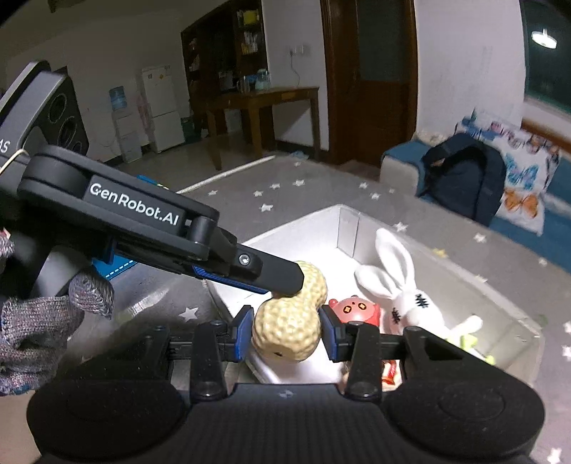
Operator: Give me the range from the camera to the point at 318,99. Say it as you would aloud.
Robot: two hundred eighteen centimetres
Operator: Give me the range from the camera to the point at 340,67. Say it as you would aloud.
Robot: one hundred ninety-one centimetres
Operator: Give me the range from the camera to the point at 194,56. Say it as you would aloud.
Robot: three hundred thirty-six centimetres
Operator: Give me the range from the camera to the point at 239,28. Say it as you would aloud.
Robot: two hundred thirty-eight centimetres
Operator: Give me the range from the camera to the point at 162,69. Say it as you would aloud.
Robot: three hundred twelve centimetres
